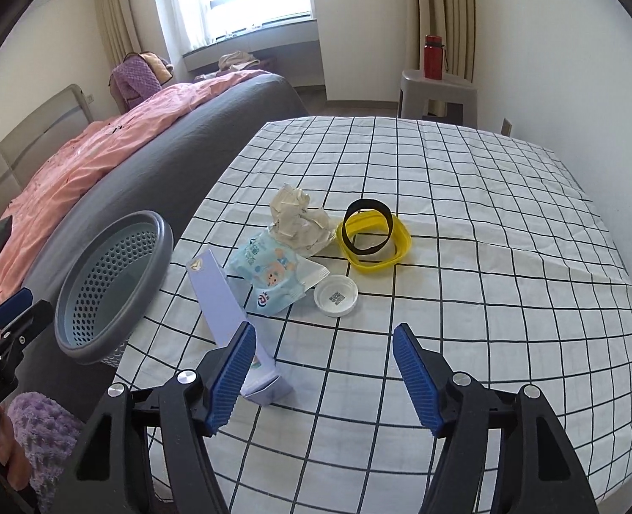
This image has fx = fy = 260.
i need the depth for the surface at (260, 183) Answer: 379 mm
how far away is the surface at (363, 324) from the camera in this shot Answer: 220 mm
The surface at (272, 415) is how far from the camera? Answer: 176 mm
